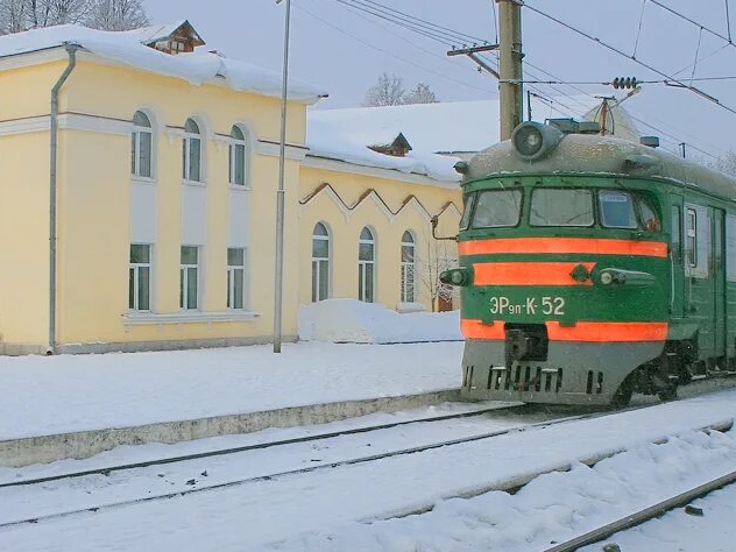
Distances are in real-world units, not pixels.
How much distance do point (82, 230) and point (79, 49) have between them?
3388 mm

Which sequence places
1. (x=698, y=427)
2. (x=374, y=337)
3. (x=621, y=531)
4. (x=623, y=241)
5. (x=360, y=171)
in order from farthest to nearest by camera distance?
(x=360, y=171) → (x=374, y=337) → (x=623, y=241) → (x=698, y=427) → (x=621, y=531)

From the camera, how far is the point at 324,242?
30646 millimetres

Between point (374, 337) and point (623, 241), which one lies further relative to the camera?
point (374, 337)

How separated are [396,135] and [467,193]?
21.5m

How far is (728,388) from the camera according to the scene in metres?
17.4

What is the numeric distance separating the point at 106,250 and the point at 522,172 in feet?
36.6

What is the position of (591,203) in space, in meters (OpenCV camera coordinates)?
(2.53, -0.83, 13.32)

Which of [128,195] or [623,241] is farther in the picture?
[128,195]

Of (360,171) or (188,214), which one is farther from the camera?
(360,171)

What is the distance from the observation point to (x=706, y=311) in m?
14.6

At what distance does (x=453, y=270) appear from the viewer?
14.2 meters

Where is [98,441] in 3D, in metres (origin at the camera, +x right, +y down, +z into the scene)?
(-2.59, 1.60, 10.99)

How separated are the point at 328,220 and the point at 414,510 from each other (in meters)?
23.7

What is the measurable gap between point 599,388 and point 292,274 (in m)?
14.7

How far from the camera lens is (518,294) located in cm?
1339

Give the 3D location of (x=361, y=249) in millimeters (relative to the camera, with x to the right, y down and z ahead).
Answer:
(-182, -727, 32133)

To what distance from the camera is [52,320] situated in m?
21.3

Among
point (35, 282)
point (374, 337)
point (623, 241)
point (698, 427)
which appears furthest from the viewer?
point (374, 337)

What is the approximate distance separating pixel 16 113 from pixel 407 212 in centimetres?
1389

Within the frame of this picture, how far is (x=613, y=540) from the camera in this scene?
7.14 m

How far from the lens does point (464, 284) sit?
1404 centimetres

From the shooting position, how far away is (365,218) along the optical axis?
31.9 meters
